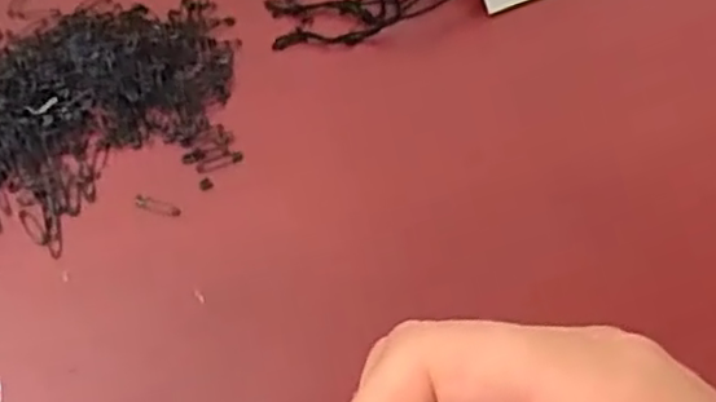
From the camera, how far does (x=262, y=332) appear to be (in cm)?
30.2

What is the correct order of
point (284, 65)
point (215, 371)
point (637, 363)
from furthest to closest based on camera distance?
point (284, 65)
point (215, 371)
point (637, 363)

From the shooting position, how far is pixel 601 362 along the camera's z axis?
0.147m

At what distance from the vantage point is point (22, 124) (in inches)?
14.03

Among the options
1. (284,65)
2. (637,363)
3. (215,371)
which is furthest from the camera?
(284,65)

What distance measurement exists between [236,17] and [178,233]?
0.116 meters

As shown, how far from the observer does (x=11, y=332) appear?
1.009 feet

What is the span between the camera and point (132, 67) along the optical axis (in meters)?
0.370

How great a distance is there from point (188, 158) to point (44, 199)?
0.188 ft

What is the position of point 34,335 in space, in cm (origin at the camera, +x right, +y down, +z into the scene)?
(-11.4, 4.8, 30.6)

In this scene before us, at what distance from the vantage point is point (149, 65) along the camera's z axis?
37.1 cm

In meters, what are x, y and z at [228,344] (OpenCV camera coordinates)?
(-0.045, 0.051, 0.299)

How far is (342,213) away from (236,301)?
0.184 feet

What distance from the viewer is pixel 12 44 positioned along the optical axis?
38.6 cm

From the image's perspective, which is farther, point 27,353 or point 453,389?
point 27,353

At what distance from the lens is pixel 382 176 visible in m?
0.350

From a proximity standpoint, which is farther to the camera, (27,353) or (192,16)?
(192,16)

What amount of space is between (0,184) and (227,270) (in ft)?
0.335

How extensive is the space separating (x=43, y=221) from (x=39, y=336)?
5.0 cm

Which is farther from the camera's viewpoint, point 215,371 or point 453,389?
point 215,371

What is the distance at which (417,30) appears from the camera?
1.247 ft

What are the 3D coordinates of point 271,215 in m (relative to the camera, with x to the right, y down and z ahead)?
(-0.034, 0.006, 0.332)

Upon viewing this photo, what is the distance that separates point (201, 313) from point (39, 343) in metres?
0.056
